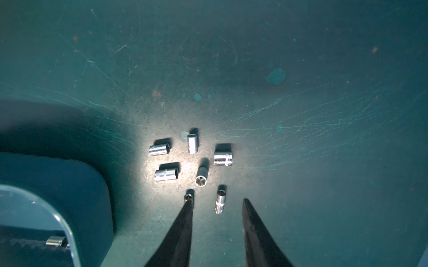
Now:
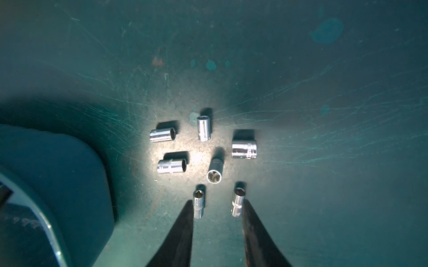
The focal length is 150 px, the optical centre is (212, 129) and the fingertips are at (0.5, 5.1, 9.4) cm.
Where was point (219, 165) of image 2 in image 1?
[204, 172]
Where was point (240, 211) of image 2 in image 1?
[223, 209]
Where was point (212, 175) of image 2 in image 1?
[199, 180]
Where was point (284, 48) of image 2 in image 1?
[249, 86]
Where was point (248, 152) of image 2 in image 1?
[226, 161]
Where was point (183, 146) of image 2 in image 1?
[176, 158]
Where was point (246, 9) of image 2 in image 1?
[221, 60]
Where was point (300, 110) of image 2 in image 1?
[262, 129]
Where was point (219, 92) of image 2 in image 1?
[204, 116]
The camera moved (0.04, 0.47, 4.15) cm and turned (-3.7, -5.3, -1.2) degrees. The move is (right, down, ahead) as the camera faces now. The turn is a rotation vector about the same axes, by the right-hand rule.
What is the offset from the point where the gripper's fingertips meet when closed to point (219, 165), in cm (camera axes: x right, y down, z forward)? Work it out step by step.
In image 1: (204, 172)
Lens distortion: small
With the camera's turn undone = (204, 172) rotated by (3.7, 5.3, 1.2) degrees = (217, 162)
Shift in y = 162 - 165 = -3 px, too small to triangulate
Estimated depth ≈ 13.8 cm
Right of the camera ≈ 0.6 cm
Down from the camera ≈ 3.1 cm
Offset = (right, down, depth) - fingertips = (0.6, 3.1, 13.8) - (0.5, 5.1, 9.4) = (0.1, -2.0, 4.4) cm
Would closing now pinch that exact spot? no
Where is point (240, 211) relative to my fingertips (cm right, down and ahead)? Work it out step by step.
In image 1: (223, 209)
Lens distortion: small, but non-square pixels can throw off triangulation
Estimated depth ≈ 15.1 cm
Right of the camera ≈ 2.8 cm
Down from the camera ≈ 7.8 cm
Offset = (right, down, depth) - fingertips = (2.8, 7.8, 15.1) - (0.5, 5.1, 9.4) = (2.3, 2.7, 5.7) cm
Would closing now pinch that exact spot? no
